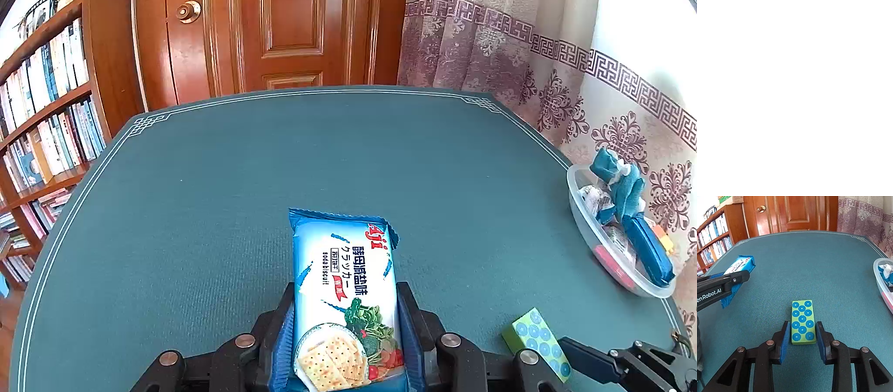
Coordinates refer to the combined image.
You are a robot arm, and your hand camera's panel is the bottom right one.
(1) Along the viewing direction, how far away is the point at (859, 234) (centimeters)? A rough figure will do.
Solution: Close to 38 cm.
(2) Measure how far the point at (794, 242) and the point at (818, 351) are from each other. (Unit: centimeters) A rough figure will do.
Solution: That's roughly 35 cm.
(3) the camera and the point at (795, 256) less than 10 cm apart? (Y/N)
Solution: N
